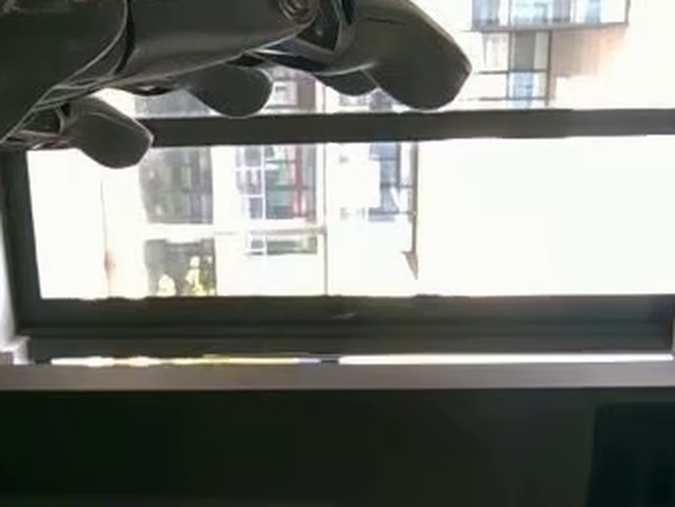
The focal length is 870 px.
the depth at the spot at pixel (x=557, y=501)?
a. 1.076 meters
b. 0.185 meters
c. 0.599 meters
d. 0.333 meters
d. 0.333 meters

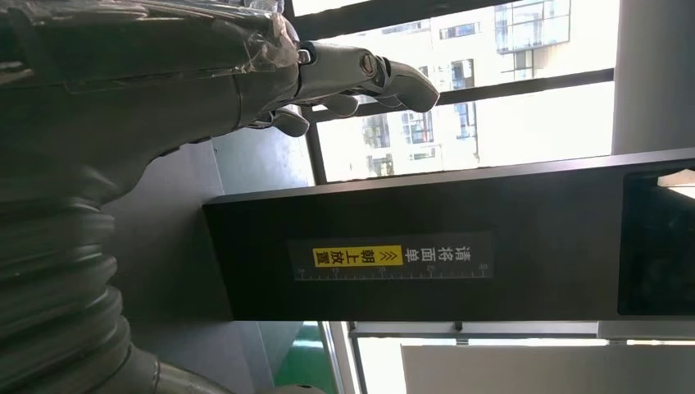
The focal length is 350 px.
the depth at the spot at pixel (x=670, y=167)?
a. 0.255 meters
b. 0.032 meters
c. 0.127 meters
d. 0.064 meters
a. 0.255 meters

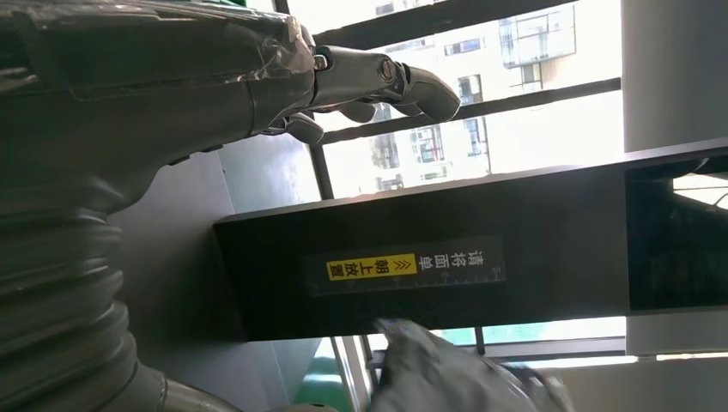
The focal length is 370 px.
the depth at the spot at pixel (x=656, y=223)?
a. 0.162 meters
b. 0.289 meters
b. 0.289 meters

